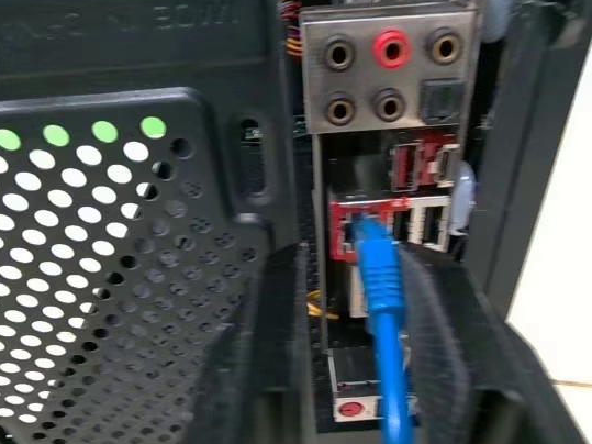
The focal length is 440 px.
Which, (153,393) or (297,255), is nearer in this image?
(297,255)

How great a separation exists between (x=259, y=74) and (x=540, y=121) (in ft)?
0.217

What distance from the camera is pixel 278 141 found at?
98mm

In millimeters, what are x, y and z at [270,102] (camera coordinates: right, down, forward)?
(-5, -26, 94)

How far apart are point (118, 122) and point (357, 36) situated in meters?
0.054

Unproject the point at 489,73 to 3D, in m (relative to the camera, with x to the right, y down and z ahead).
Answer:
(0.043, -0.033, 0.095)

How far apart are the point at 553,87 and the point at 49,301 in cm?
13.8

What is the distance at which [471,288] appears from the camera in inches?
2.92

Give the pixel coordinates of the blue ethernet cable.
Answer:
(383, 284)

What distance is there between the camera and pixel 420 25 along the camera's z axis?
8.9cm

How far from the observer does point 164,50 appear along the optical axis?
86mm

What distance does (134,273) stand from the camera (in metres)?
0.116

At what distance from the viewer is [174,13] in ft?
0.270

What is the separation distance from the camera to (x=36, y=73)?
8.6 centimetres

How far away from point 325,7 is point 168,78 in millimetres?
35

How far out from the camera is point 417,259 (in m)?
0.089

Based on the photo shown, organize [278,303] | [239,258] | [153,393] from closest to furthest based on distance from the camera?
[278,303], [239,258], [153,393]

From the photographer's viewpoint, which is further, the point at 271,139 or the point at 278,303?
the point at 271,139
